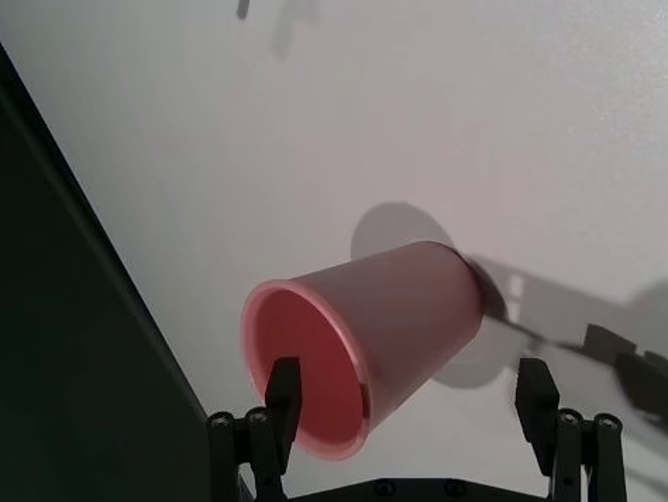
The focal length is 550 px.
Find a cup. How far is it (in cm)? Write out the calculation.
Position in the image: (393, 326)
Edge pixels: (308, 275), (416, 388)
Size in pixels = sqrt((416 - 308)^2 + (388 - 275)^2) = 156 px
True size ≈ 5.5 cm
Depth = focal length * true size / size in pixels = 550 * 5.5 / 156 = 19.4 cm
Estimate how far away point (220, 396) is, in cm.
42.5
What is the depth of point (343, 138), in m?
0.268
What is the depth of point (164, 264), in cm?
43.7
